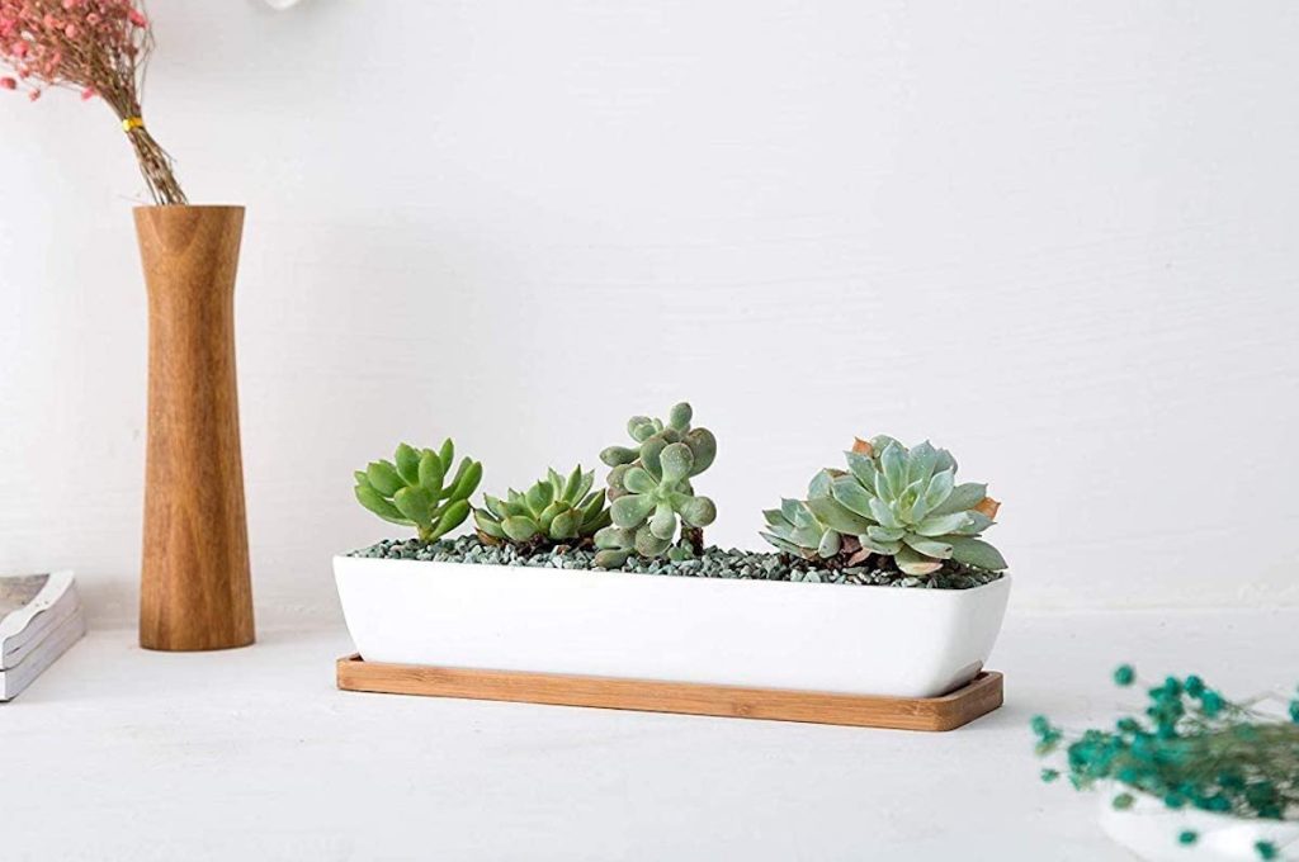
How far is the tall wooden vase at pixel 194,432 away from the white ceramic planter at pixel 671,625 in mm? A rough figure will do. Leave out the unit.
288
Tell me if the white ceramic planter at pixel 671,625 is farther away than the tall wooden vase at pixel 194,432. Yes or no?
no
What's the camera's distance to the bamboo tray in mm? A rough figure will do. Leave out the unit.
1095
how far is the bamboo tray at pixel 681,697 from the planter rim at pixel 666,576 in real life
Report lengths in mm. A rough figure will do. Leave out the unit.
50
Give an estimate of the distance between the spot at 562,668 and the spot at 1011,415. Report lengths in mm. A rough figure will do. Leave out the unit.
324
